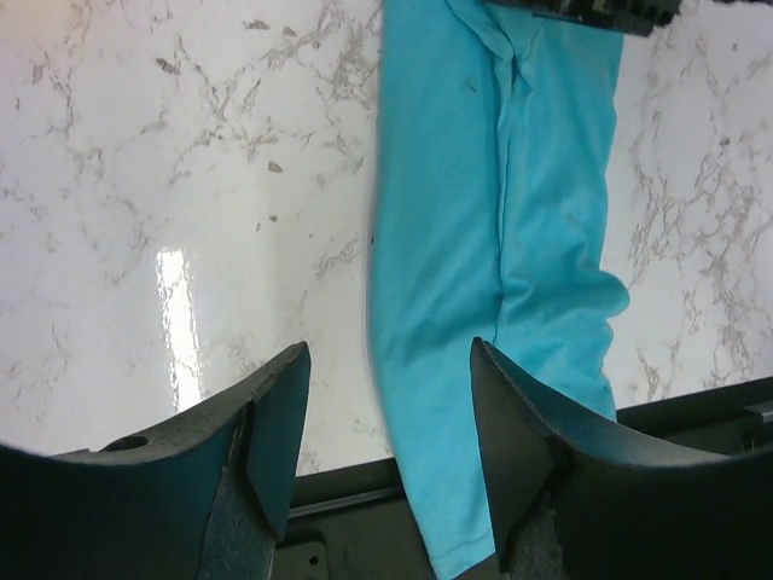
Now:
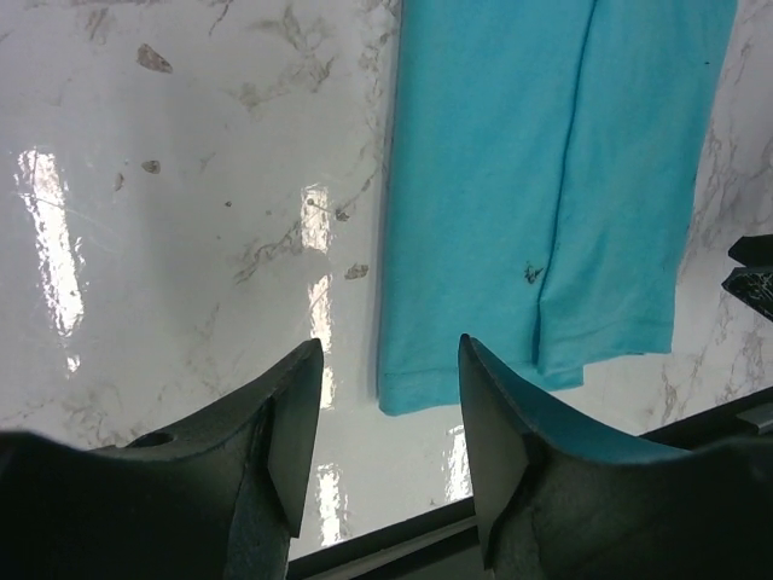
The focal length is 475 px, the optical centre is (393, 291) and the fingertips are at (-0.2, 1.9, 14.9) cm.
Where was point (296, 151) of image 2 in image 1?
[346, 206]
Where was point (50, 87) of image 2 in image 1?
[230, 185]
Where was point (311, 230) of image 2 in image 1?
[355, 248]
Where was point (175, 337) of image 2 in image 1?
[283, 310]
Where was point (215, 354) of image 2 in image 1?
[305, 320]
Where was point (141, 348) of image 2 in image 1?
[266, 315]
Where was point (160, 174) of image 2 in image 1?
[277, 222]
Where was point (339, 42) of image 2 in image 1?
[366, 148]
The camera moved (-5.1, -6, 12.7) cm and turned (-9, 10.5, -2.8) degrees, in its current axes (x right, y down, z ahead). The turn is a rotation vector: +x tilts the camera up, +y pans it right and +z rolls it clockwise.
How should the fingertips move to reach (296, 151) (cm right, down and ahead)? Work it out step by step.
Same point in image 1: (346, 206)
Lens distortion: small
With the camera's turn undone = (346, 206) rotated by (9, -10.5, 2.8) degrees = (258, 117)
Parallax in x = 258 - 296 = -38 px
Pixels from centre = 258 - 393 = -135 px
Depth = (focal length * move right - pixels from centre * move ahead) / parallax = (475 * (-5.1) - (-135) * 12.7) / (-38) = (-2422.5 - (-1714.5)) / (-38) = -708 / (-38) = 18.6 cm
Right of the camera = (x - centre x) * depth / focal length = (296 - 393) * 18.6 / 475 = -3.8 cm
Down from the camera = (y - centre y) * depth / focal length = (151 - 291) * 18.6 / 475 = -5.5 cm
From the fingertips = (right, down, depth) - fingertips = (-3.8, -5.5, 18.6) - (-0.2, 1.9, 14.9) = (-3.6, -7.4, 3.7) cm
Between the fingers? no
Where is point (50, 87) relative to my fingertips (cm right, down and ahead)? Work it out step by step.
Same point in image 1: (230, 185)
Lens distortion: small
With the camera's turn undone = (230, 185) rotated by (9, -10.5, 2.8) degrees = (121, 78)
Parallax in x = 121 - 50 = 71 px
Pixels from centre = 121 - 393 = -272 px
Depth = (focal length * move right - pixels from centre * move ahead) / parallax = (475 * (-5.1) - (-272) * 12.7) / 71 = (-2422.5 - (-3454.4)) / 71 = 1031.9 / 71 = 14.5 cm
Right of the camera = (x - centre x) * depth / focal length = (50 - 393) * 14.5 / 475 = -10.5 cm
Down from the camera = (y - centre y) * depth / focal length = (87 - 291) * 14.5 / 475 = -6.2 cm
From the fingertips = (right, down, depth) - fingertips = (-10.5, -6.2, 14.5) - (-0.2, 1.9, 14.9) = (-10.3, -8.1, -0.4) cm
Between the fingers? no
